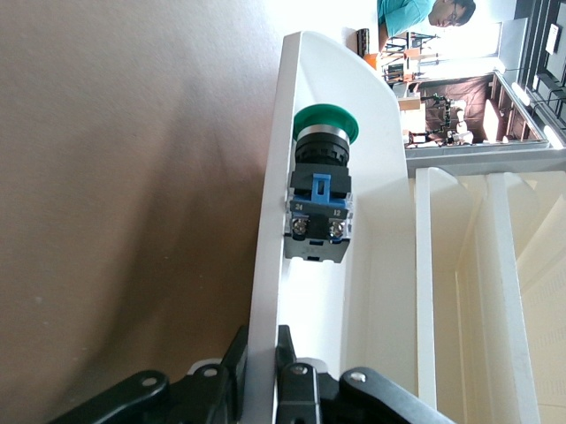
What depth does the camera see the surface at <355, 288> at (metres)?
0.331 metres
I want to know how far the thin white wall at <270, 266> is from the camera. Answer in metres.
0.153 metres
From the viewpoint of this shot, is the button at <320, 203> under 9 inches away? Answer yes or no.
yes
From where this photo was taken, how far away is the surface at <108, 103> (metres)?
0.171 metres
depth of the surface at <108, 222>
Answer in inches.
6.8 inches
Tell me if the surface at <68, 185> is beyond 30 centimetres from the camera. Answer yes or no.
no
